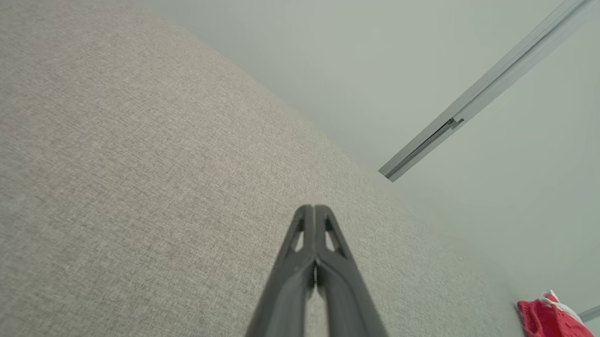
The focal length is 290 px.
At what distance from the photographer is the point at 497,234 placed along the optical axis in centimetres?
87.6

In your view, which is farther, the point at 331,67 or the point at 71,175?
the point at 331,67

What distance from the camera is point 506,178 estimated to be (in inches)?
30.71

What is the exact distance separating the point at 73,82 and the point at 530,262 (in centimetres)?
125.3

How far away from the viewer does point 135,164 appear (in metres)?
0.203

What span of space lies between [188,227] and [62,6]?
275mm

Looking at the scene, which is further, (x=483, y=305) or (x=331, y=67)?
(x=331, y=67)

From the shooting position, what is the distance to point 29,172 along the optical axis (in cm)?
16.2

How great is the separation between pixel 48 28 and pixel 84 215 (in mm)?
199

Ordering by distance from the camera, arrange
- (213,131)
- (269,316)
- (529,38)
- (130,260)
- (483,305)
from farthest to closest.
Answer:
(529,38) > (483,305) > (213,131) > (130,260) > (269,316)

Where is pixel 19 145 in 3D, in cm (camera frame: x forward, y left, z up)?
(17.0, 16.1, 1.3)

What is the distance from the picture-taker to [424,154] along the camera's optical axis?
794 mm

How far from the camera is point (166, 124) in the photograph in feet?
0.817

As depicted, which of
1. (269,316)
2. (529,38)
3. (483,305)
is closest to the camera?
(269,316)

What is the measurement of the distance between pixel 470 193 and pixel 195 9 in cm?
88.3

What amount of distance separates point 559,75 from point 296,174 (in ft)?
2.414

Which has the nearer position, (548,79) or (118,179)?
(118,179)

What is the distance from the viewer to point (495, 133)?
0.729 m

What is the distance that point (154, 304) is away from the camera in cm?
15.2

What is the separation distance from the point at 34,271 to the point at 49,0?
11.46 inches

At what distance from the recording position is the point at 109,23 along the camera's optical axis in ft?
1.055

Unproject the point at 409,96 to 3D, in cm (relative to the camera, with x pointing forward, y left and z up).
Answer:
(71.4, -27.5, 18.1)

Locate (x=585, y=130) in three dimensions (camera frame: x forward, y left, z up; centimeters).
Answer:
(67.6, -73.7, 10.3)
